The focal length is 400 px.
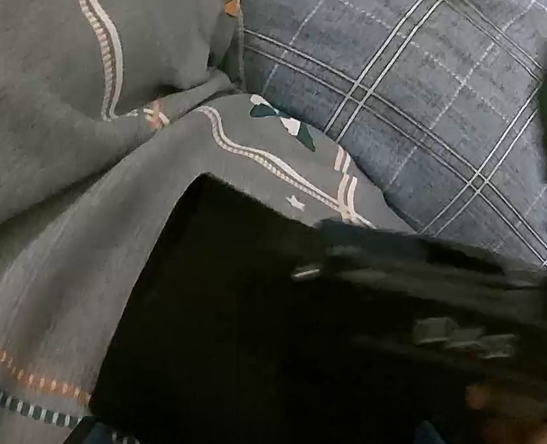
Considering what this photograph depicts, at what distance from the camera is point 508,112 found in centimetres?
37.6

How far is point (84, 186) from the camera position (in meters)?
0.161

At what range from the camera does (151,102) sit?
0.253 m

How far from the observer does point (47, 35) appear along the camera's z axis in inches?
5.68

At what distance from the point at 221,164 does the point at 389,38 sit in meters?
0.234

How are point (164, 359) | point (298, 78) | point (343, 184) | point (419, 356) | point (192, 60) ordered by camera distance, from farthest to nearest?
point (298, 78) > point (343, 184) > point (192, 60) > point (164, 359) > point (419, 356)

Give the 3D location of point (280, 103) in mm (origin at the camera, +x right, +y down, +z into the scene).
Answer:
(7, -119, 387)

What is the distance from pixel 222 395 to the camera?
126mm

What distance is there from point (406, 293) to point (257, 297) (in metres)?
0.061

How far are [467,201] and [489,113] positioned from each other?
10.2 centimetres

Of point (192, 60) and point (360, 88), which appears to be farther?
point (360, 88)

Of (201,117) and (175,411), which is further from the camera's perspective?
(201,117)

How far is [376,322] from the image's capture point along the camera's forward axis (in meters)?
0.108

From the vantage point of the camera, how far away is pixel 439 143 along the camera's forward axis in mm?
389

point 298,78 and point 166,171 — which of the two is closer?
point 166,171

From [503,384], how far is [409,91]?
0.341 m

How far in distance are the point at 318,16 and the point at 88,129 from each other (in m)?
0.274

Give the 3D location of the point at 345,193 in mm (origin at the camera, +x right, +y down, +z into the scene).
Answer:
(60, -25, 333)

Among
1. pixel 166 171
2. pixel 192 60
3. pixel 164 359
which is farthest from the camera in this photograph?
pixel 192 60

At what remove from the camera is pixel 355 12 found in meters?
0.351

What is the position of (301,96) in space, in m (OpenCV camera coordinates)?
(0.027, -0.125, 0.382)

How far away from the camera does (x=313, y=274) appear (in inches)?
5.63

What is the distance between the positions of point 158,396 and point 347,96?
336 millimetres
